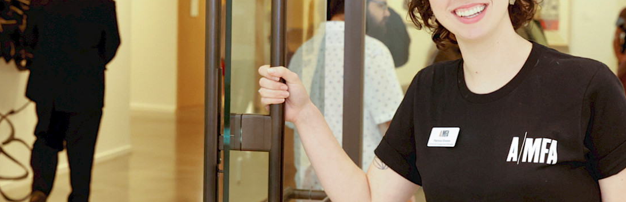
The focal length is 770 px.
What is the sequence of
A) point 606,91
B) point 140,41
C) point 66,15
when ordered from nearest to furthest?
point 606,91
point 66,15
point 140,41

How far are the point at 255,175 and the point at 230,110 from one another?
335 mm

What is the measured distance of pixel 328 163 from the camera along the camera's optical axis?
1.29 meters

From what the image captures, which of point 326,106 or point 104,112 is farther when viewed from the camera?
point 104,112

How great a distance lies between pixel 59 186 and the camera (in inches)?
213

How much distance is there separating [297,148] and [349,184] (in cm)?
106

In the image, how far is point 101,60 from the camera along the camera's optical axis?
4.20m

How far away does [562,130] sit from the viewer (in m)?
1.05

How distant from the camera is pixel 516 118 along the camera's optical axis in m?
1.07

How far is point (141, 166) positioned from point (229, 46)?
5.13m

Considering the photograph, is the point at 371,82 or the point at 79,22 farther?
the point at 79,22

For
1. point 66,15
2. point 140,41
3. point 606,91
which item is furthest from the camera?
point 140,41

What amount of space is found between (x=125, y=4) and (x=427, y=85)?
20.0 feet

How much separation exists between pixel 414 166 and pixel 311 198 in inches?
31.3

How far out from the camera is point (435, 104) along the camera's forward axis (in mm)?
1154

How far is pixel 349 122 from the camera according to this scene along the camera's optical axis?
5.20ft

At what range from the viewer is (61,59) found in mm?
4112

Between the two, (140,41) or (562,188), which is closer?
(562,188)

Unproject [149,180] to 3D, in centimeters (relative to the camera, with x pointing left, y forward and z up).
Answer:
(122, 569, -59)

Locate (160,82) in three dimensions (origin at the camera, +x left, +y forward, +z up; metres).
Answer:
(2.10, 10.54, 0.25)

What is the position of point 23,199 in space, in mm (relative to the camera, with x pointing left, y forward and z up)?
(1675, 4354, -575)

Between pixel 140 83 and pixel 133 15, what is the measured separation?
98cm

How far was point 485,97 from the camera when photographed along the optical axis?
1.10m
